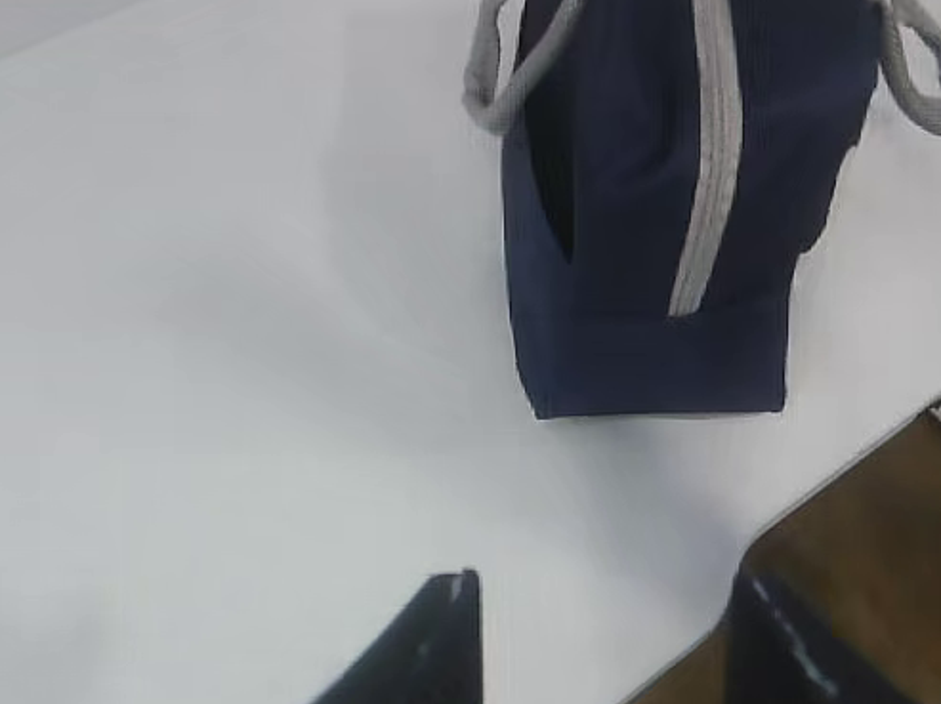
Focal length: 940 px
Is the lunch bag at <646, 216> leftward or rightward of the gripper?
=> right
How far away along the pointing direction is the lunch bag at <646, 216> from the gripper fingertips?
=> approx. 264 mm
